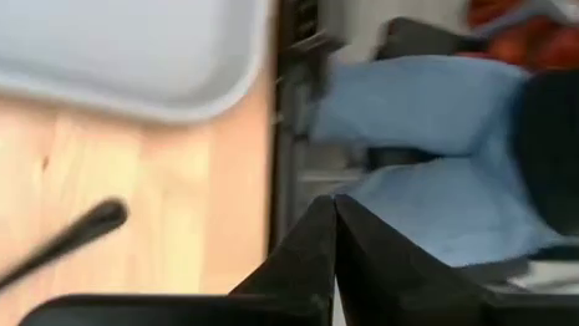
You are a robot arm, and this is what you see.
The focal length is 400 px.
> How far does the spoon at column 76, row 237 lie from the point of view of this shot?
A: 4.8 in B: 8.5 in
B
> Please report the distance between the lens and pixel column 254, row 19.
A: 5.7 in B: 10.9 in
B
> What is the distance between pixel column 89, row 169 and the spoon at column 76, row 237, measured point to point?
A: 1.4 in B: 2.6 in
A
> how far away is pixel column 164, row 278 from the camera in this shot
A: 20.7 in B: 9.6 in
B
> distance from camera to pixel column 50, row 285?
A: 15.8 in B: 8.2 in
B
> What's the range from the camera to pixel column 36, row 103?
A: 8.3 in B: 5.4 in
A
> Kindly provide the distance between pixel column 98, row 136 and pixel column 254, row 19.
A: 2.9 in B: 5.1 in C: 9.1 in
B
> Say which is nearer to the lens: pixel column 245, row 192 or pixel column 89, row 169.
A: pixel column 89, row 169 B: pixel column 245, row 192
A
